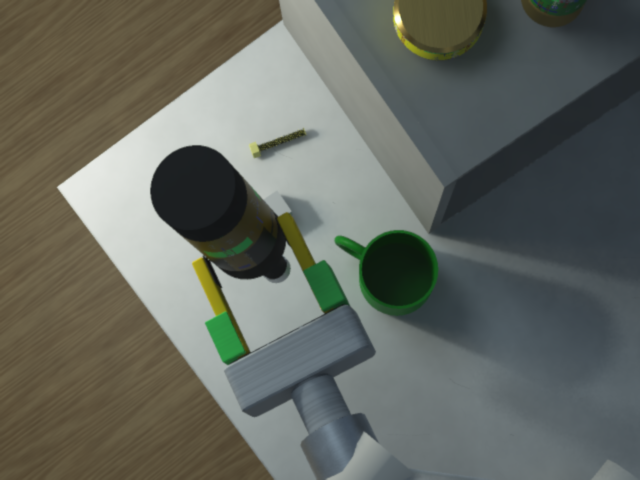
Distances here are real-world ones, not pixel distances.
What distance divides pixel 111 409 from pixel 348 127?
2.823 ft

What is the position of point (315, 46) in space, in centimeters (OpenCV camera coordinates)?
(-0.5, -20.6, 164.0)

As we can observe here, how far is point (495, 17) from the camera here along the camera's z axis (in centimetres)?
143.5

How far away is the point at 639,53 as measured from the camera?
56.20 inches

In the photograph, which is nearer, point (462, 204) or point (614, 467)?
point (614, 467)

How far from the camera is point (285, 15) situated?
5.617 ft

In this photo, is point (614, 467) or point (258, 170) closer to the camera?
point (614, 467)

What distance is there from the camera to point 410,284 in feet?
5.69

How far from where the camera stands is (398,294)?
1.73m

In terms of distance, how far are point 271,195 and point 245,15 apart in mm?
848

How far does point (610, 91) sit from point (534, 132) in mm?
98

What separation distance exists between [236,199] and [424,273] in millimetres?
465

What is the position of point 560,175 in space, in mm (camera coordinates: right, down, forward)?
(273, -73, 1750)

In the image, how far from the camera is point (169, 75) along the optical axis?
2.50 meters

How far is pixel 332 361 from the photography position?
138.4 centimetres

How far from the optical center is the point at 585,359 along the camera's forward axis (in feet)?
5.65

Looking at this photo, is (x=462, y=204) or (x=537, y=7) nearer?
(x=537, y=7)
